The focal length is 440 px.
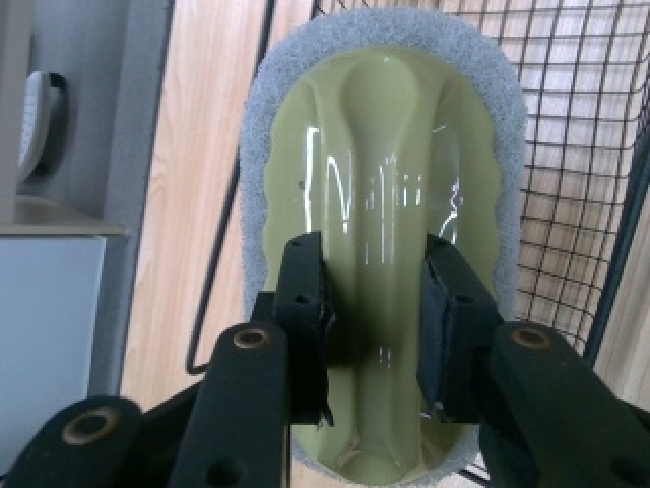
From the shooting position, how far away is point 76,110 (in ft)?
5.602

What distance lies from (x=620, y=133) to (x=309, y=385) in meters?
0.208

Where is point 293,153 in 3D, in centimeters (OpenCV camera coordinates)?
(-0.7, -2.1, 10.4)

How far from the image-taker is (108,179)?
159.7cm

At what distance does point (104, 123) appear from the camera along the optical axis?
1.608 m

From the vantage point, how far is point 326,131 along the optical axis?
0.294 ft

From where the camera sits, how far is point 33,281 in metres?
1.296

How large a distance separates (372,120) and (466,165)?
0.028 metres

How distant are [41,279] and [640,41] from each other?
150.6 cm

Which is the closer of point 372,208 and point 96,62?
point 372,208

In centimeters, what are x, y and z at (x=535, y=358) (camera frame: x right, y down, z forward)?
(3.2, 1.7, 6.6)

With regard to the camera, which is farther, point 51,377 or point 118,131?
point 118,131

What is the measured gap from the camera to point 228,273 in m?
0.359

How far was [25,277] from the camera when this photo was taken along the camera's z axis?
127.8 cm

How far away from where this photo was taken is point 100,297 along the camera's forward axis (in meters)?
1.458

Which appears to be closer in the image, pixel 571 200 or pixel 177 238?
pixel 571 200

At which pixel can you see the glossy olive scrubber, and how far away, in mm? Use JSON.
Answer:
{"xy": [382, 204], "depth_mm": 87}

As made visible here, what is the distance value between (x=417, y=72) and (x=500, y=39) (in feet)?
0.603
